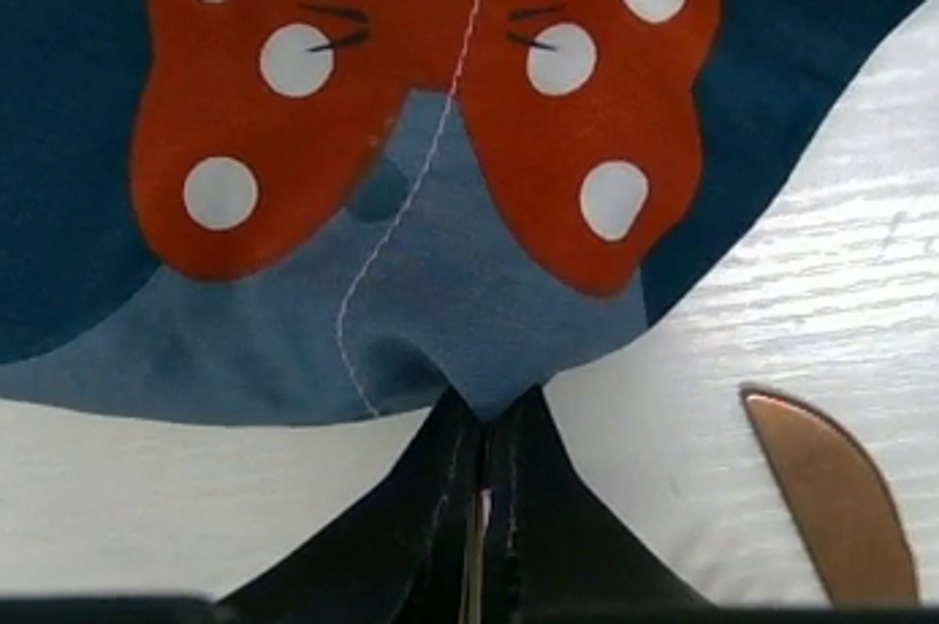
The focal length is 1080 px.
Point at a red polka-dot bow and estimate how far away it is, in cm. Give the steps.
Pixel: (297, 36)
Endpoints: (150, 82), (698, 131)
Apparent size = sqrt((698 - 150)^2 + (131 - 82)^2) = 550 px
Physical size ≈ 7.4 cm
Distance from the camera = focal length * physical size / apparent size = 1080 * 7.4 / 550 = 14.5 cm
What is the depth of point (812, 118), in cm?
14.7
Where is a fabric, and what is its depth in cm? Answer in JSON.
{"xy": [74, 128], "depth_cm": 14.4}
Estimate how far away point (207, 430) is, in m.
0.162
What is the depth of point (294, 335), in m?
0.151
